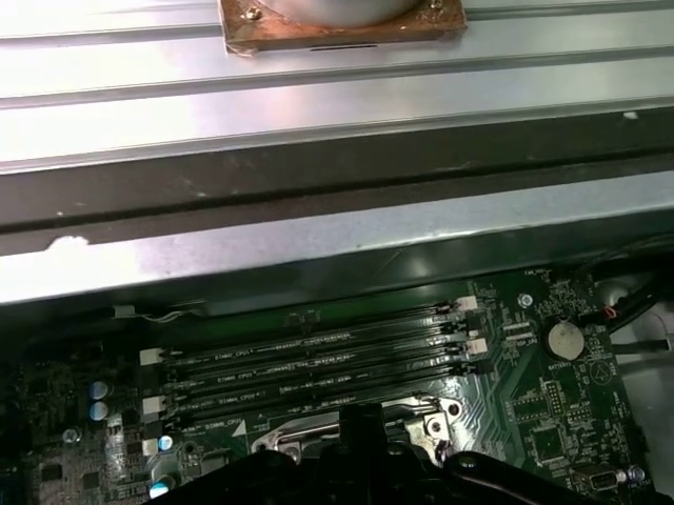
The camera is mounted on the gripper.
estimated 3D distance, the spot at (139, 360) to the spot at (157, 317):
2 cm
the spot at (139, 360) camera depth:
19 cm
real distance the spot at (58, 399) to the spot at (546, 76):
34 cm
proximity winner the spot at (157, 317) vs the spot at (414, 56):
the spot at (157, 317)
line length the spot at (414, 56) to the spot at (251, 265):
26 cm
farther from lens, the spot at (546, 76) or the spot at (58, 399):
the spot at (546, 76)
